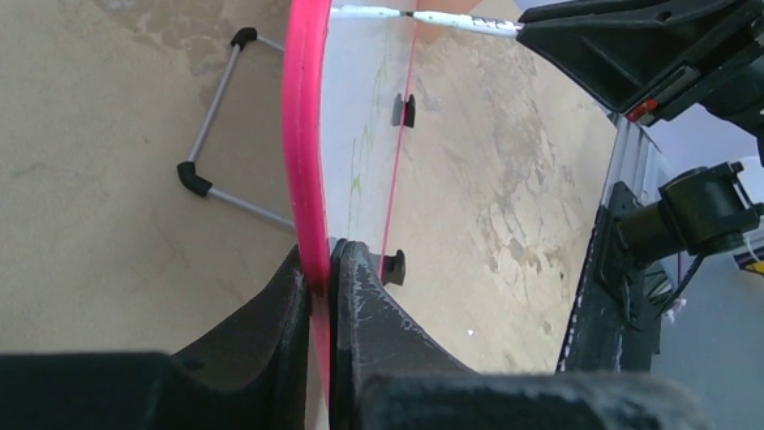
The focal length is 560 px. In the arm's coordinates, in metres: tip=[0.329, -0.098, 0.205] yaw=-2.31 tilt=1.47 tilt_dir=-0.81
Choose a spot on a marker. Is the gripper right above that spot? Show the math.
Marker: at (467, 22)
Going straight down, the gripper lands at: (121, 398)
Offset right in the image ~ 0.120 m
Offset up in the image ~ 0.214 m
Image right, in the arm's axes = (cos(yaw), sin(yaw)) = (cos(-2.31), sin(-2.31)) = (-0.674, -0.739)
Image up, in the arm's axes = (-sin(yaw), cos(yaw)) = (0.739, -0.674)
Move = offset right * image right + offset up * image up = 0.120 * (-0.674, -0.739) + 0.214 * (0.739, -0.674) = (0.077, -0.233) m
Goal = tip + move = (0.329, -0.098) + (0.077, -0.233) = (0.406, -0.331) m
Distance to move = sqrt(0.077**2 + (-0.233)**2) = 0.245 m
Lined up (within 0.02 m)? 0.245 >= 0.02, so no
